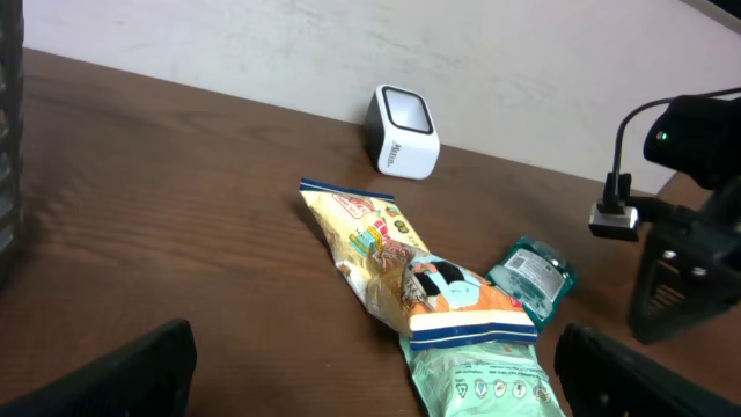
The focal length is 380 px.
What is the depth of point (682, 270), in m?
0.287
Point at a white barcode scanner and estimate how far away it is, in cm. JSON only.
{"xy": [402, 143], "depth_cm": 48.9}
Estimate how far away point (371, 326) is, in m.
0.306
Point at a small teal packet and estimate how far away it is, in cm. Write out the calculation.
Pixel: (536, 277)
Edge pixels: (508, 255), (558, 301)
Size in the image = √((558 − 508)² + (301 − 255)²) = 68 px
Actual size ≈ 6.5 cm
Depth = focal length × actual size / size in the image = 380 × 6.5 / 68 = 36.3 cm
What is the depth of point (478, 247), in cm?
45.7
